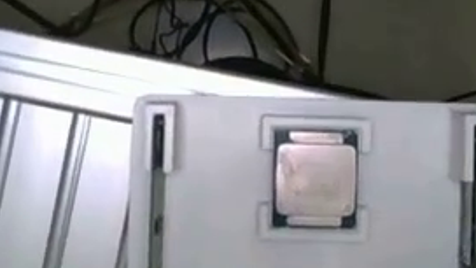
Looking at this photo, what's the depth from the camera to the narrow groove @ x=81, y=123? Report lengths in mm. 384 millimetres
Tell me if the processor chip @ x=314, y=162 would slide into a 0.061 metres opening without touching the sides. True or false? true
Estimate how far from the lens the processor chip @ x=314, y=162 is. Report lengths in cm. 36.2 centimetres
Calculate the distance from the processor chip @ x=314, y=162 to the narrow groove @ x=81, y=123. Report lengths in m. 0.130 metres
